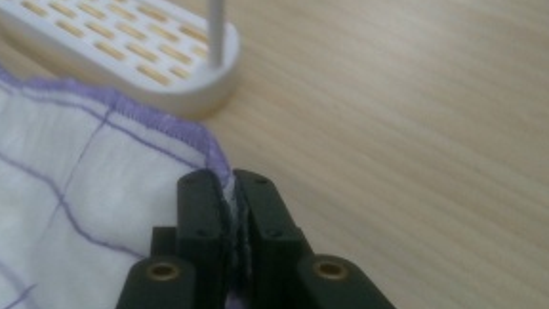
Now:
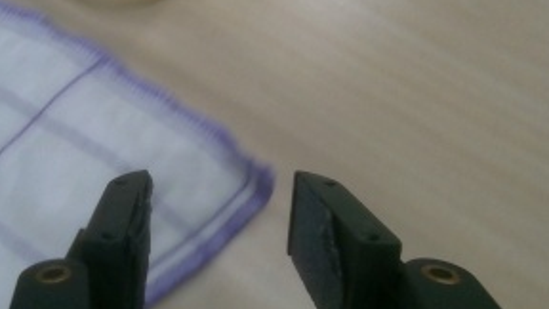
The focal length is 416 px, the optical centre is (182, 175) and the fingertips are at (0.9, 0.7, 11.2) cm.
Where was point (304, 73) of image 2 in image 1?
[349, 188]
